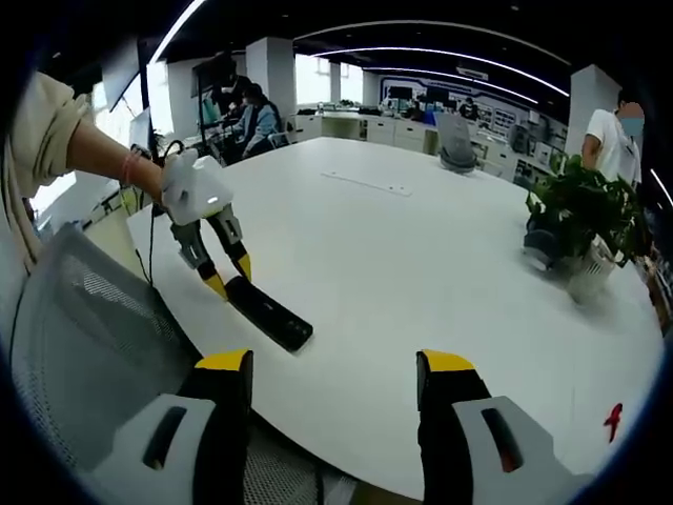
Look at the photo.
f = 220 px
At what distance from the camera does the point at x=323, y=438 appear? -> 16.0 cm
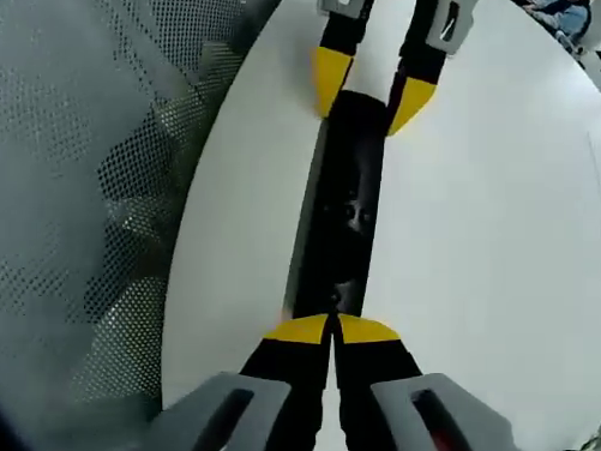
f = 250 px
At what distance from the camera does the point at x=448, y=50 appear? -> 10.5 cm
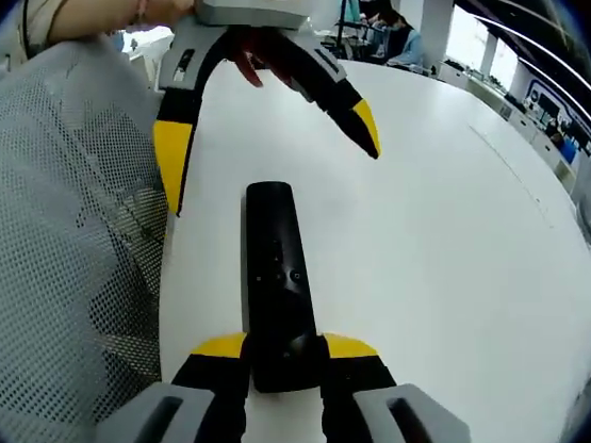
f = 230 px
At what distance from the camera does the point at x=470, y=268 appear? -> 15.4 cm
